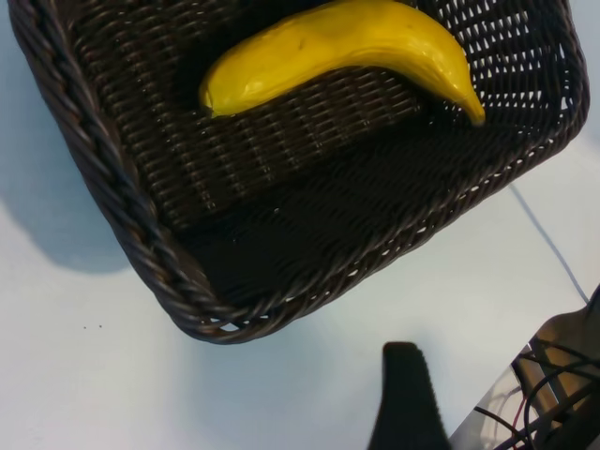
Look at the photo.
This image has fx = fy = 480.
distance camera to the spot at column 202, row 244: 28.5 cm
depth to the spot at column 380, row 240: 24.9 cm
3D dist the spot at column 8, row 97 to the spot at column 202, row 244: 12.3 cm
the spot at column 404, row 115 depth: 35.7 cm
